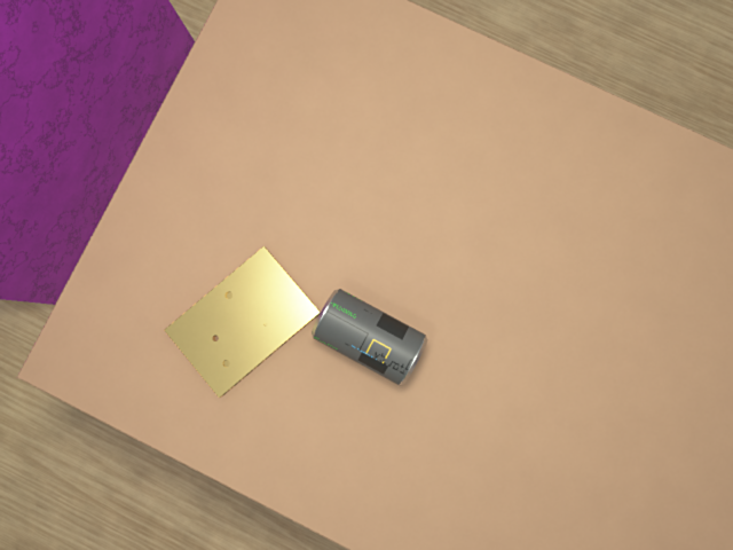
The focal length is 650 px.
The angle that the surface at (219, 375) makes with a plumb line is 90 deg.
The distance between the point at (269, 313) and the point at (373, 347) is 14.1 cm.
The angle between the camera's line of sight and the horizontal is 84 deg.
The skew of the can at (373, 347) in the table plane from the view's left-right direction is 28 deg.
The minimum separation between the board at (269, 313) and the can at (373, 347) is 0.5 cm.
